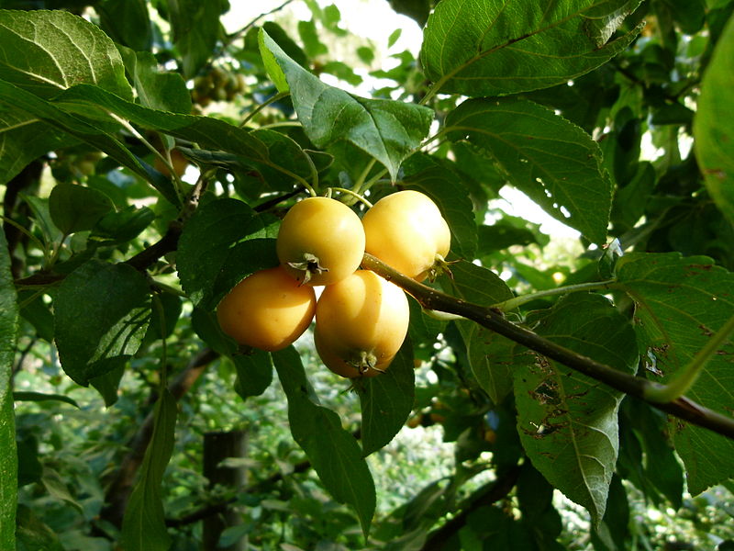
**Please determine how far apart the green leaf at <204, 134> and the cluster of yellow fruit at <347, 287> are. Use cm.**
5.4 cm

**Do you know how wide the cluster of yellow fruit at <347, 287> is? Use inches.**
2.4 in

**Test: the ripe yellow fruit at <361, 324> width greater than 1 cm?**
yep

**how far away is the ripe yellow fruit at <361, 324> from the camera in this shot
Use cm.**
22.9 cm

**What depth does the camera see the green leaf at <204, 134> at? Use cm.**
24.2 cm

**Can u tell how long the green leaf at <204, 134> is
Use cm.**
8.2 cm

